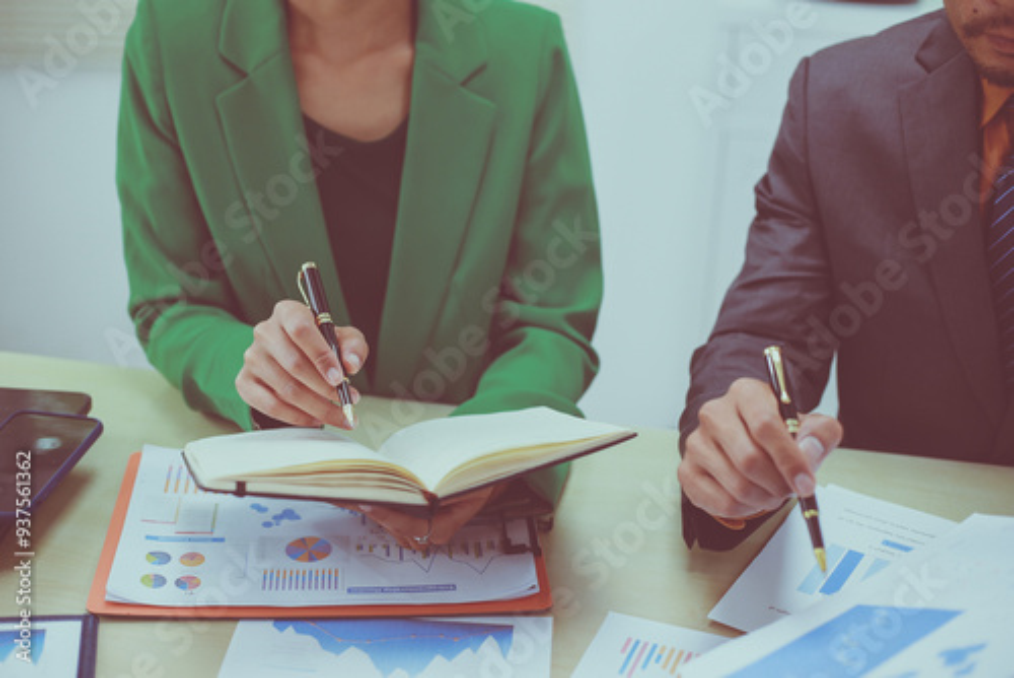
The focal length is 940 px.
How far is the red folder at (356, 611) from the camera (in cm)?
79.4
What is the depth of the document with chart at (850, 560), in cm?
89.0
